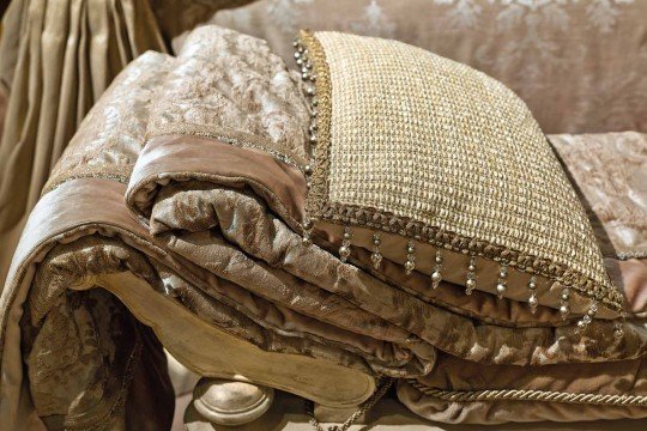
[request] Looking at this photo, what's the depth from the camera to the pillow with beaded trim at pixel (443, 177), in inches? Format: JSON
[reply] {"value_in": 46.4}
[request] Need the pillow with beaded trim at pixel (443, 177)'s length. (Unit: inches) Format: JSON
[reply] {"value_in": 18.9}
